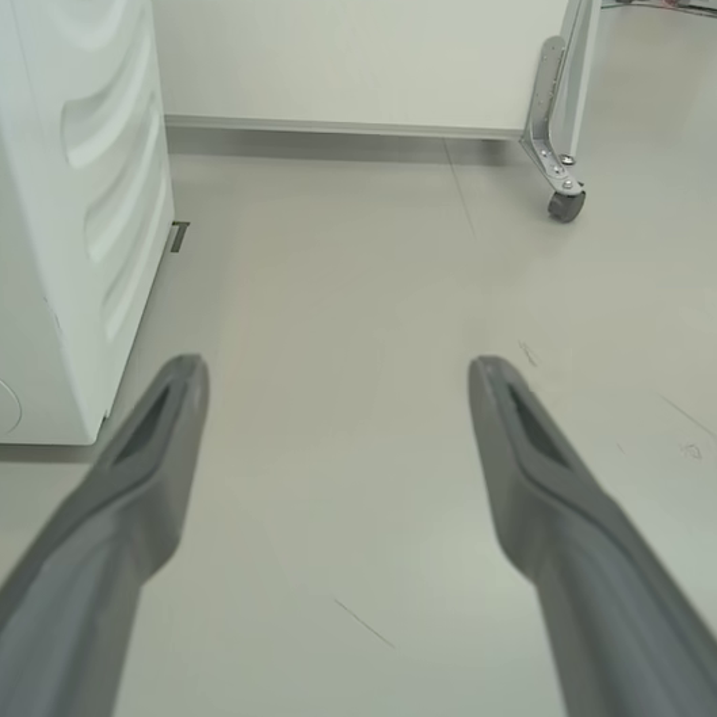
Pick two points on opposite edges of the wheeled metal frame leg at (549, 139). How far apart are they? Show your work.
Physical span: about 26.8 cm
Opposite edges: (539, 57), (559, 222)
Apparent span = sqrt((559 - 539)^2 + (222 - 57)^2) = 166 px
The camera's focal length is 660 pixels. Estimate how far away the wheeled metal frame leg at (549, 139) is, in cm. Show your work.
Distance = focal length * physical span / apparent span = 660 * 26.8 / 166 = 106.6 cm
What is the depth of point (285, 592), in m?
0.555
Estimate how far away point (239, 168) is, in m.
1.153
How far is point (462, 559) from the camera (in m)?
0.584
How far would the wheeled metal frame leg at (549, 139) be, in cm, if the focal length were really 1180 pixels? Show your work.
Distance = focal length * physical span / apparent span = 1180 * 26.8 / 166 = 190.5 cm
